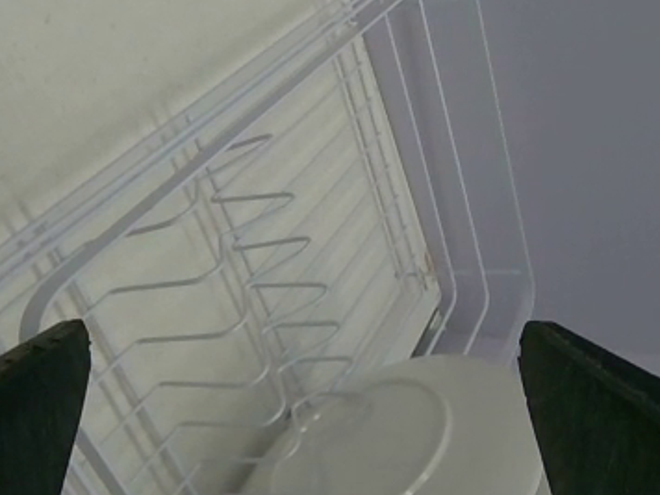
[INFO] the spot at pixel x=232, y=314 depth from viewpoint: 0.467 m.
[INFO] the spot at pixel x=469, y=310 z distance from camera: 0.735 m.
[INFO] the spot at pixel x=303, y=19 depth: 0.521 m.
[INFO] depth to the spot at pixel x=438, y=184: 0.655 m.
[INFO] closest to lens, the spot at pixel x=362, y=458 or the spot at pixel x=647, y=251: The spot at pixel x=362, y=458.
